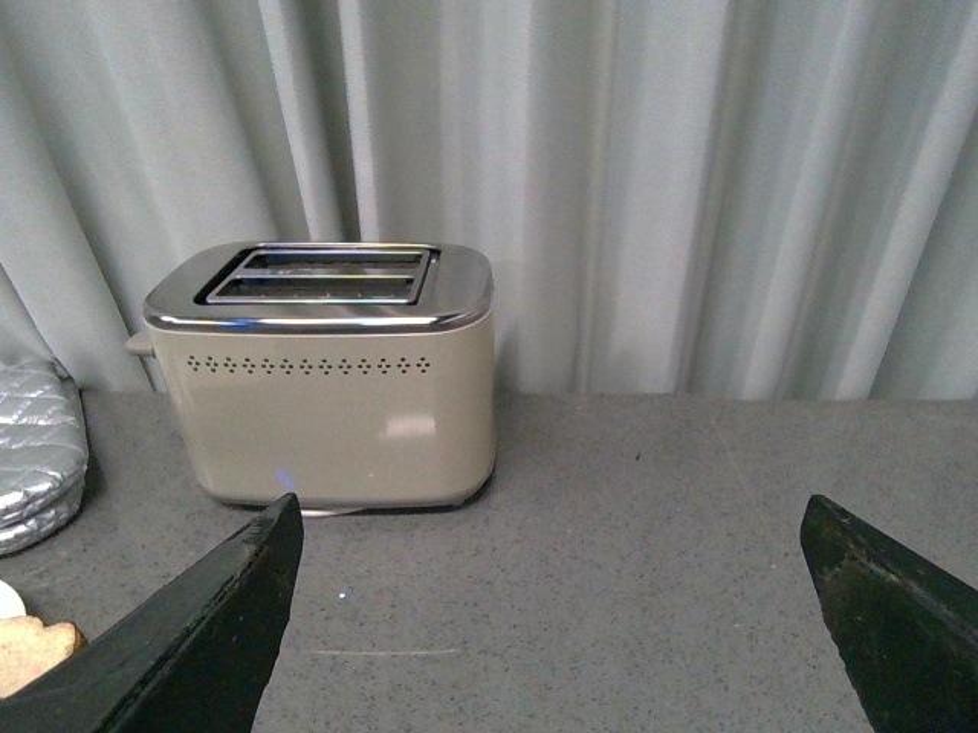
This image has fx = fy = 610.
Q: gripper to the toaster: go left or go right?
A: Left.
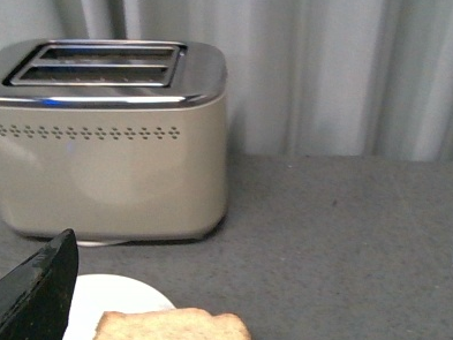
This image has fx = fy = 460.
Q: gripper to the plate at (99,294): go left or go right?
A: Left.
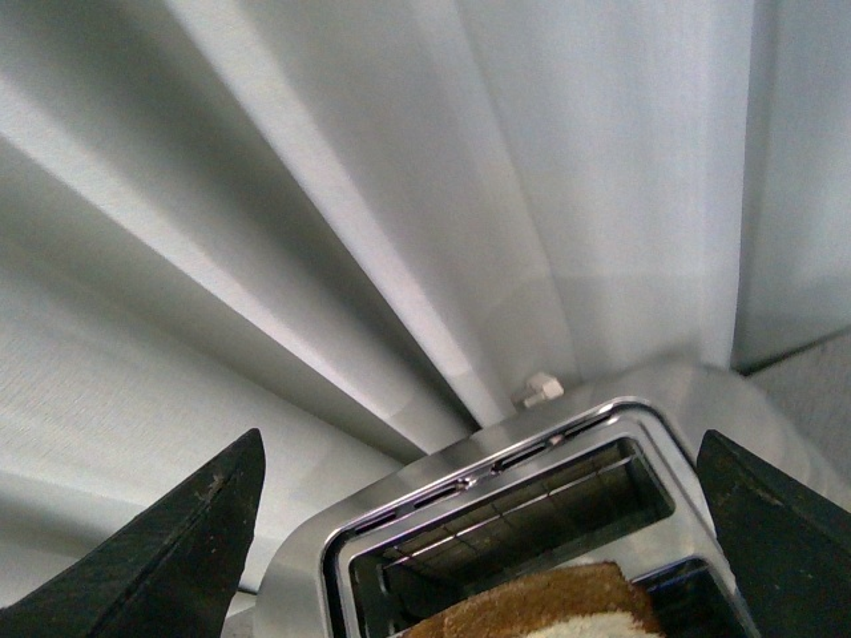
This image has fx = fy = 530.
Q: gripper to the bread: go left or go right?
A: Right.
